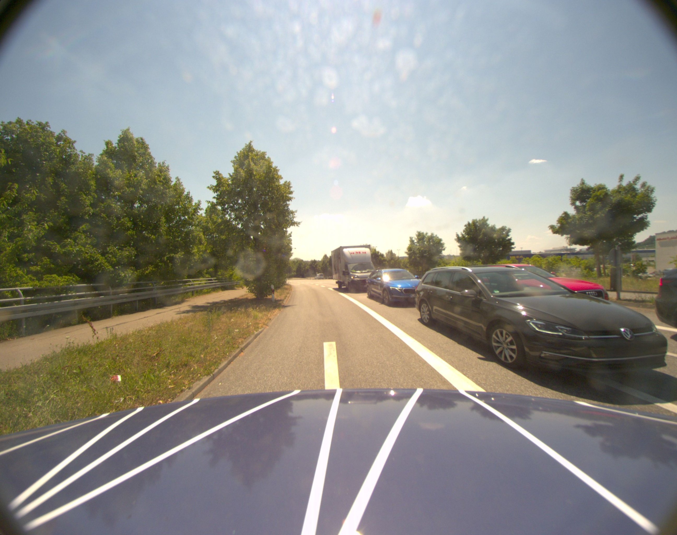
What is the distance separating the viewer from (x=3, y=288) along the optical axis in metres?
6.14

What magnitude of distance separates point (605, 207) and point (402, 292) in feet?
74.8

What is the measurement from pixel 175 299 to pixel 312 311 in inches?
335

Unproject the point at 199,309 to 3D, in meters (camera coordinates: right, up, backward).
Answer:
(-6.37, -1.77, -10.79)

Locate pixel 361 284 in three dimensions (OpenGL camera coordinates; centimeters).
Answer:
(137, -95, -1529)

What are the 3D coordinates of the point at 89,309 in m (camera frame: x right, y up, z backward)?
(-8.04, -1.27, -7.64)

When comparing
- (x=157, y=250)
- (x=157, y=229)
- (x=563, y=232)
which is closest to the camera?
(x=157, y=250)

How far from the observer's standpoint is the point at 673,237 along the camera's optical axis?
6977cm

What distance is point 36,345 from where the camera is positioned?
556 centimetres

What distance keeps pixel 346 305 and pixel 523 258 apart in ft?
158

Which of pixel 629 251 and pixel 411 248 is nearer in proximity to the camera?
pixel 629 251

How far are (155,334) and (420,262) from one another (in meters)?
41.9

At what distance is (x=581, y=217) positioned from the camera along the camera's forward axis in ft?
62.1

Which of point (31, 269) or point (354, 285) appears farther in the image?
point (354, 285)

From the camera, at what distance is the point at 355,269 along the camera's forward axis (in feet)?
57.2

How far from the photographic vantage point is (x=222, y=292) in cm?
1909

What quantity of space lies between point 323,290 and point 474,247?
84.0 feet

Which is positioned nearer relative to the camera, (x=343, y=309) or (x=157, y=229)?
(x=343, y=309)

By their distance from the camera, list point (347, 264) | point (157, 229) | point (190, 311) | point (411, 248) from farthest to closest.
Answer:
point (411, 248), point (347, 264), point (157, 229), point (190, 311)

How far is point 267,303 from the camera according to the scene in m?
12.1

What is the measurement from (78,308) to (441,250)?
43.7 m

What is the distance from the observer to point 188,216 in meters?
13.0

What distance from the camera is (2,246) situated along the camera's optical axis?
624 centimetres
